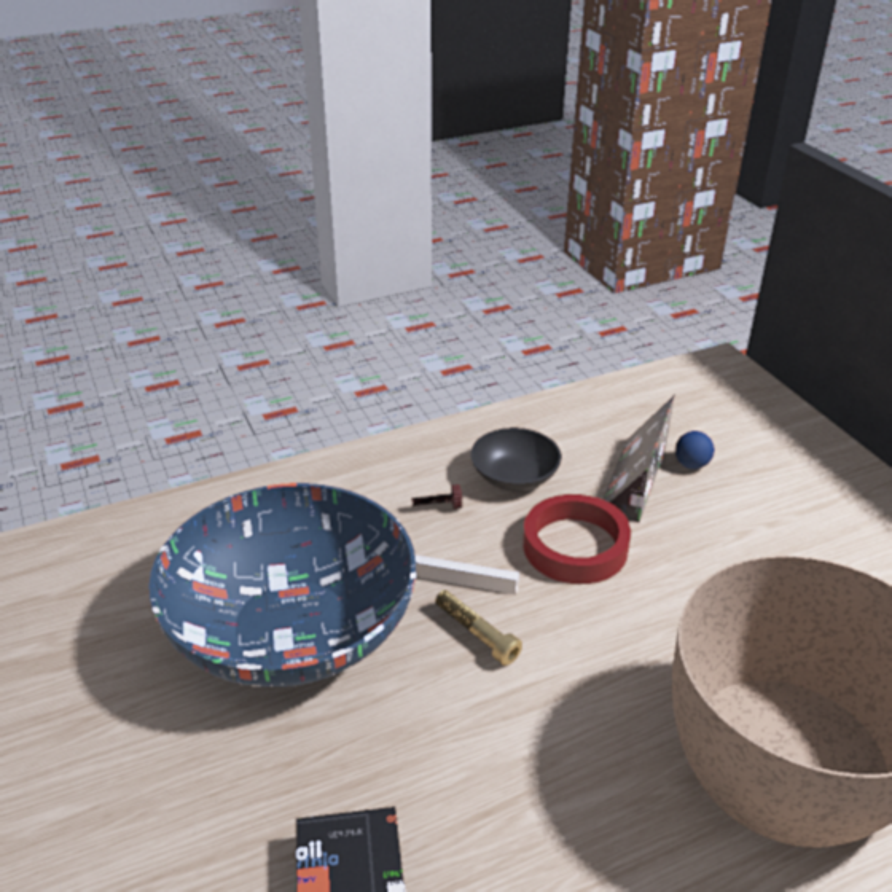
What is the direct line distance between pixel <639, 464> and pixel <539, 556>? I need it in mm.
141 mm.

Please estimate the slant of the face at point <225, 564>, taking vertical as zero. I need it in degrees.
52 deg.

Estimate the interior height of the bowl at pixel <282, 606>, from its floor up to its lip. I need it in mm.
65 mm.

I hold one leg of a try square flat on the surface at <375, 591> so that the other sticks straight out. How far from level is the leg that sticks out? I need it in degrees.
56 deg.

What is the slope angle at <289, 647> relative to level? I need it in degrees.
0 deg.

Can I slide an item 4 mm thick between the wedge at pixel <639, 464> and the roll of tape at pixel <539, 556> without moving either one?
Yes.

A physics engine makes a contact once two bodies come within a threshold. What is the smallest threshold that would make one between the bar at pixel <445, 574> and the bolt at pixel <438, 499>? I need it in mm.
75 mm.

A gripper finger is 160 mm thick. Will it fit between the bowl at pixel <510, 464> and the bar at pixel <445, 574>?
No.

